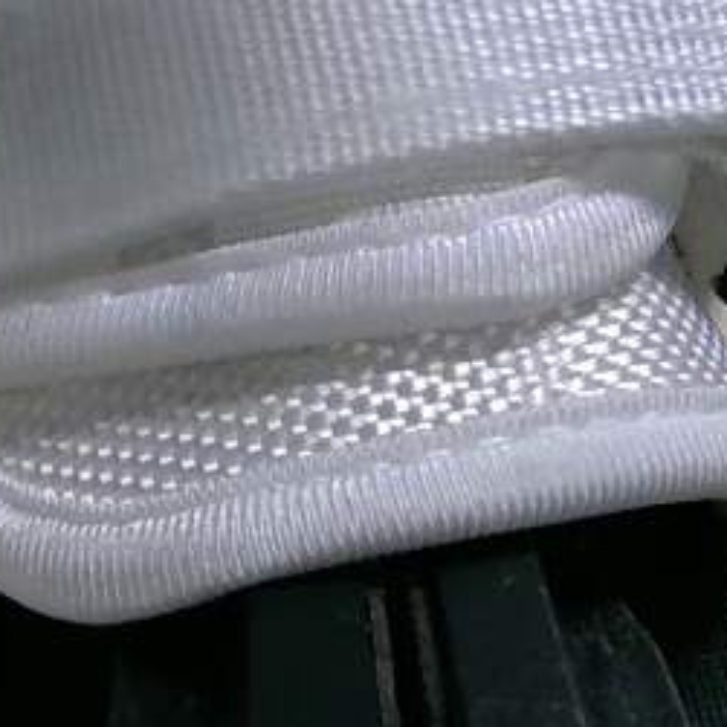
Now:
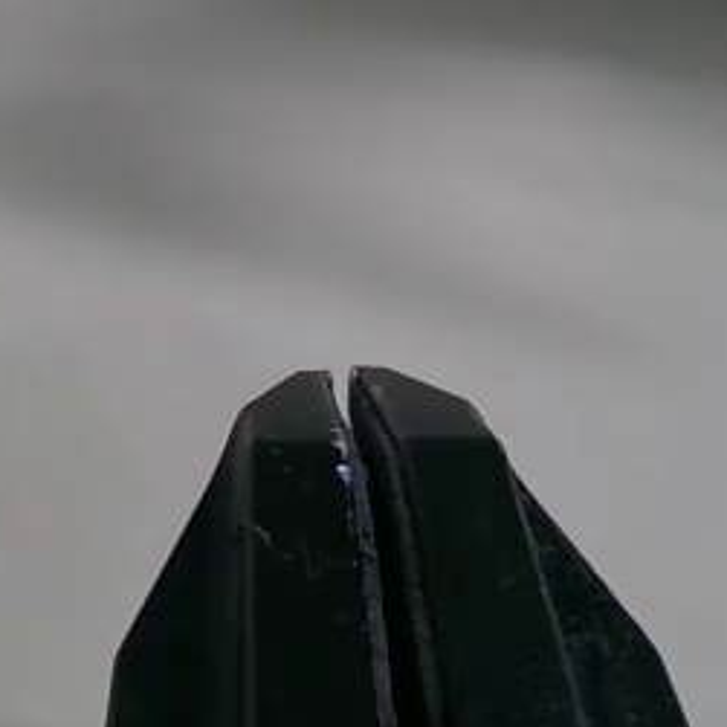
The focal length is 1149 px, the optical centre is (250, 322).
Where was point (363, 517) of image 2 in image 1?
on the gripper
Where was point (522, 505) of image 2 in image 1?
on the gripper
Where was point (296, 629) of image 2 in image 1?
on the gripper
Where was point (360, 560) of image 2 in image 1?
on the gripper
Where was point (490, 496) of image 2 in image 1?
on the gripper
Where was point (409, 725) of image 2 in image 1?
on the gripper
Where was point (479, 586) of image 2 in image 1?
on the gripper
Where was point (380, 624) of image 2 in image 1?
on the gripper
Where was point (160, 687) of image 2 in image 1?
on the gripper
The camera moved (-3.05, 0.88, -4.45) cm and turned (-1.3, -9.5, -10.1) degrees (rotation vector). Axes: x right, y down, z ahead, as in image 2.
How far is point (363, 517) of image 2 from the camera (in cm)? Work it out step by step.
Same point in image 1: it moves with the camera, so can't triangulate
Depth by eye ≈ 7.0 cm
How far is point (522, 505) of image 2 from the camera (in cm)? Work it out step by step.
Same point in image 1: it moves with the camera, so can't triangulate
Depth by eye ≈ 7.1 cm
